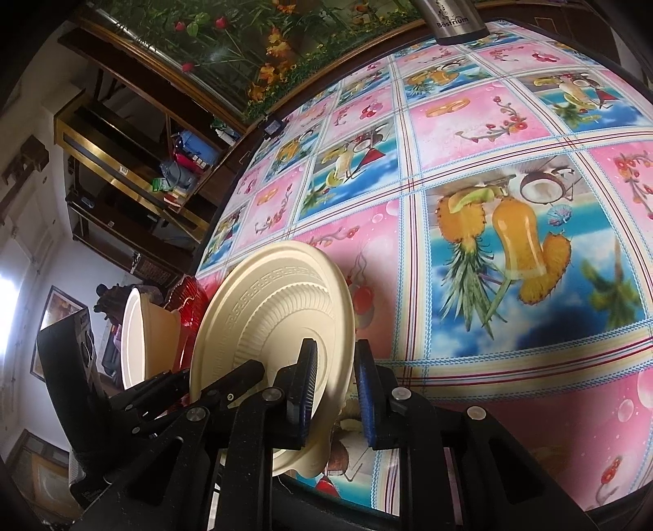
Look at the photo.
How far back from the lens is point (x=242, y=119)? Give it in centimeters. 128.9
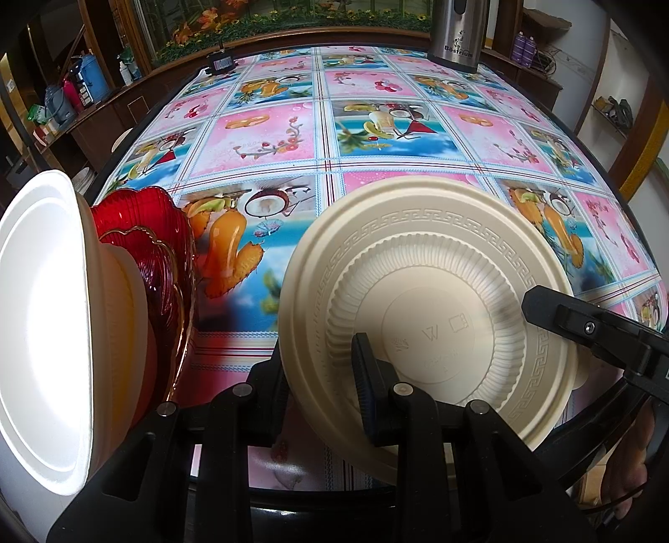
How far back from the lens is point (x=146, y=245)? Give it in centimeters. 14.1
